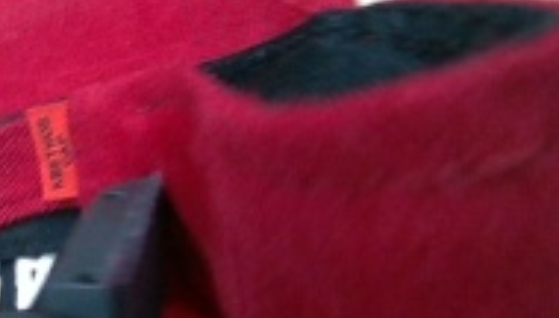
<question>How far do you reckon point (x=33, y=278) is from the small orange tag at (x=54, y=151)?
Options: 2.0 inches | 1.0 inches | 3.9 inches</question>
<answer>1.0 inches</answer>
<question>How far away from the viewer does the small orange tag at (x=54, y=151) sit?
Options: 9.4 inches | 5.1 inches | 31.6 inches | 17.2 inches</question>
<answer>5.1 inches</answer>
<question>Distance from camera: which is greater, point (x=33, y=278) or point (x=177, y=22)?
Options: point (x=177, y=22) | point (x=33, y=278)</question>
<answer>point (x=177, y=22)</answer>
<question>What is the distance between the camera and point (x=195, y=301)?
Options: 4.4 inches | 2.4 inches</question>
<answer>4.4 inches</answer>
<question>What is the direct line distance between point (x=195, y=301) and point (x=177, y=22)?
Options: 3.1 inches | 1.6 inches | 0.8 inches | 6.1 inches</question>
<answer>3.1 inches</answer>
